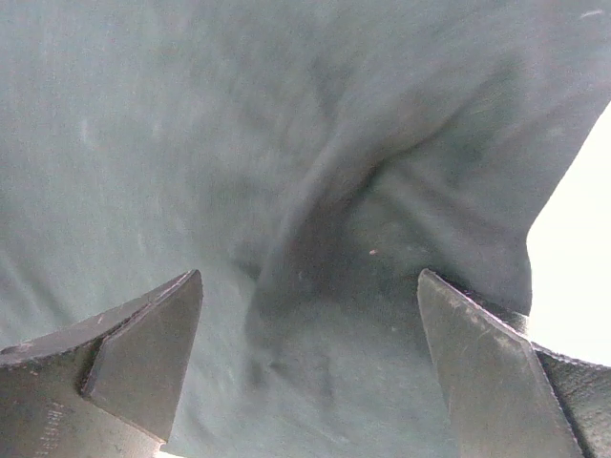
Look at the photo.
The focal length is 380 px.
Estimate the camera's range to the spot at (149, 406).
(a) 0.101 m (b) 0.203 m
a
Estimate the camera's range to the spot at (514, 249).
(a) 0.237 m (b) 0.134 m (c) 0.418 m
b
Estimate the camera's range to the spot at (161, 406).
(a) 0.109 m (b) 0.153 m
a
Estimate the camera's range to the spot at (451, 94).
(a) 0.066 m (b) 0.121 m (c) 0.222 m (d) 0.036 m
b
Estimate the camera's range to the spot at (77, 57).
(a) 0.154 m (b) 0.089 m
a
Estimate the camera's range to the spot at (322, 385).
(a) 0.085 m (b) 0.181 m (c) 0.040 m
b
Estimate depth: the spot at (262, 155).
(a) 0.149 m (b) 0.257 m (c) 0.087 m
a
